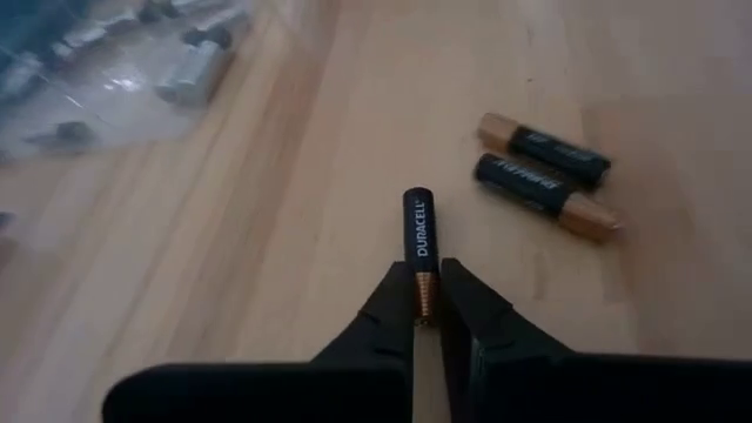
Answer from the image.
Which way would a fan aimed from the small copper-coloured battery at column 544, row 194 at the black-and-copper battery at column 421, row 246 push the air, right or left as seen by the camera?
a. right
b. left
b
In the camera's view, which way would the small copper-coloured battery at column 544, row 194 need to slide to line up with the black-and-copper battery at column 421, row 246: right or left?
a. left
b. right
a
